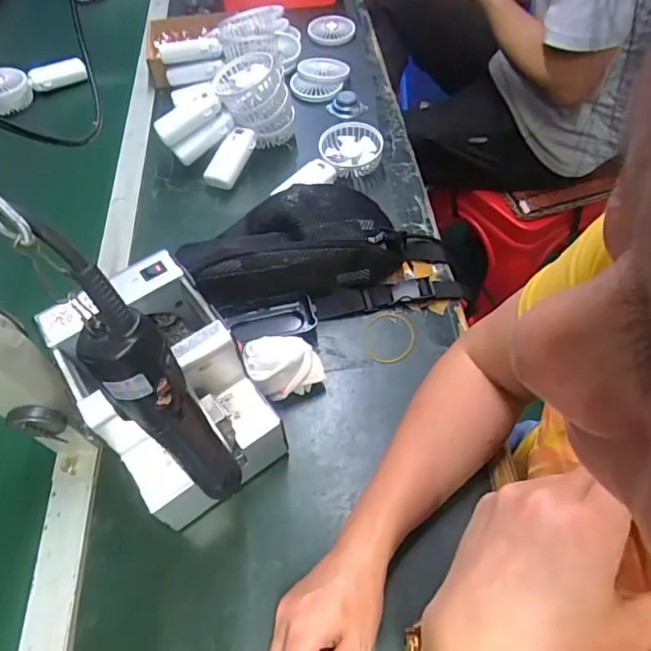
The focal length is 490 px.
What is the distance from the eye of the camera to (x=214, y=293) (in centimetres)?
54.1

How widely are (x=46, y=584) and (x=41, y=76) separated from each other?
773 mm

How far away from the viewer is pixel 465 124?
866 mm

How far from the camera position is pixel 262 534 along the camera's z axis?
0.451 m

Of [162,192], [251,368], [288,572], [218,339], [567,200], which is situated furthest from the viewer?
[567,200]

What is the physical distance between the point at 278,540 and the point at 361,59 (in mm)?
749

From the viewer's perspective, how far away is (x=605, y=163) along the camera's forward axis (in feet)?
2.915

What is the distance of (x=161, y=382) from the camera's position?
0.266 m

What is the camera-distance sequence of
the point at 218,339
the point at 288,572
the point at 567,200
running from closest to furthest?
the point at 218,339, the point at 288,572, the point at 567,200

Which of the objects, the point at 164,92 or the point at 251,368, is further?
the point at 164,92

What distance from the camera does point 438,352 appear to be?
53.9 cm

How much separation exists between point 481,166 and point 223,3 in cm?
57.1

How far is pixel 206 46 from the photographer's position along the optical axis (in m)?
0.718

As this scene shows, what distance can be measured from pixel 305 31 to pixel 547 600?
905mm

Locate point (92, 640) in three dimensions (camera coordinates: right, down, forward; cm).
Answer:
(-18.7, 25.3, 40.1)

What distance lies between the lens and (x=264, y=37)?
712 millimetres

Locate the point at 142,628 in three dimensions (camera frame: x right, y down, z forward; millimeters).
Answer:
(-148, 246, 405)

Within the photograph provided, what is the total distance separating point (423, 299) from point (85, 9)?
926mm

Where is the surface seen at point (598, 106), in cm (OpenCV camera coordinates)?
(41.6, -33.4, 75.0)

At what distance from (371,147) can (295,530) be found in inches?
19.73

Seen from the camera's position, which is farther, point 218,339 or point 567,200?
point 567,200

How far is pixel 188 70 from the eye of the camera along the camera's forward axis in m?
0.746

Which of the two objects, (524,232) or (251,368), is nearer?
(251,368)
